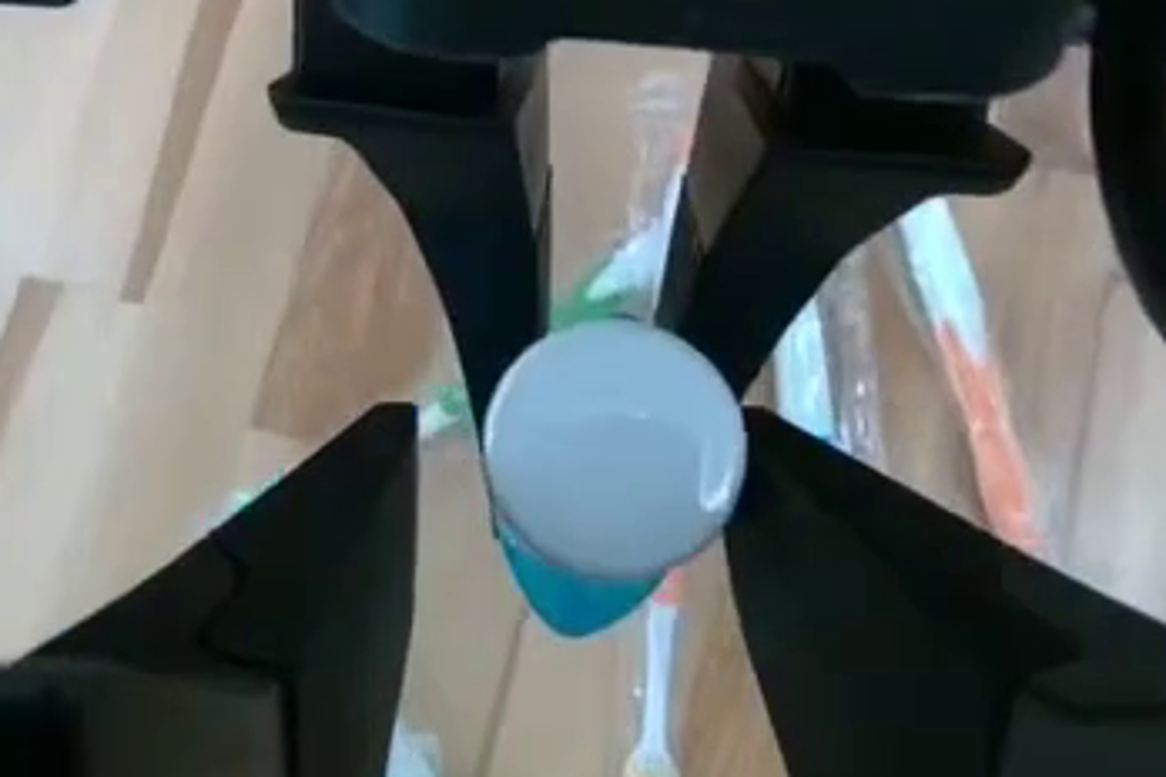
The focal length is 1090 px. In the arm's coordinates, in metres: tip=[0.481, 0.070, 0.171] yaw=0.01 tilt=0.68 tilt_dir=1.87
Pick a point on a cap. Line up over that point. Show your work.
Cap: pixel (618, 453)
Spot straight below the gripper: (664, 529)
Offset right in the image ~ 0.006 m (measured in the arm's xy plane; from this camera angle, the point appears left of the landing spot)
Offset up in the image ~ -0.002 m
Image right, in the arm's axes = (cos(yaw), sin(yaw)) = (cos(0.01), sin(0.01)) = (1.000, 0.010)
Image up, in the arm's axes = (-sin(yaw), cos(yaw)) = (-0.010, 1.000)
Move = offset right * image right + offset up * image up = 0.006 * (1.000, 0.010) + (-0.002) * (-0.010, 1.000) = (0.006, -0.002) m
New position = tip + move = (0.481, 0.070) + (0.006, -0.002) = (0.487, 0.068) m
Distance to move = sqrt(0.006**2 + (-0.002)**2) = 0.006 m
Lined up before moving (within 0.02 m)? 0.006 < 0.02, so yes
